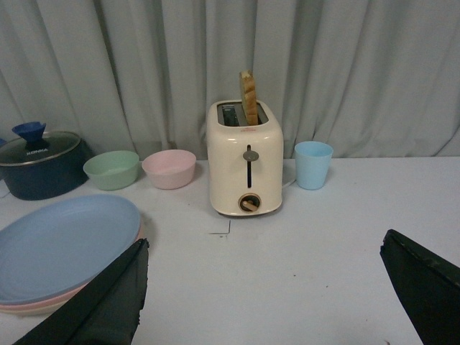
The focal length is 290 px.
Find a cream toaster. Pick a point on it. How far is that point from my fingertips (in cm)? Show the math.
Where the fingertips would meet: at (252, 240), depth ≈ 10.0 cm
Cream toaster: at (245, 154), depth ≈ 43.7 cm
Ahead = object depth - fingertip depth = 43.7 - 10.0 = 33.7 cm
Right of the fingertips ≈ 1.5 cm
Down from the fingertips ≈ -5.6 cm
Distance = sqrt(ahead^2 + right^2 + down^2) = sqrt(33.7^2 + 1.5^2 + (-5.6)^2) = 34.2 cm
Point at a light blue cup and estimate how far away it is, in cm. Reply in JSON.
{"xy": [312, 163], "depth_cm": 56.0}
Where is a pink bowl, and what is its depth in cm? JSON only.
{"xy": [173, 162], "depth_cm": 67.1}
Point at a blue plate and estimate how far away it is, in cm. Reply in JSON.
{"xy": [58, 247], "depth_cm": 45.9}
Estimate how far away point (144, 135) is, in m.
0.679
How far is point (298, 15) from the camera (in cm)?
52.9
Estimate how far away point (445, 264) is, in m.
0.077
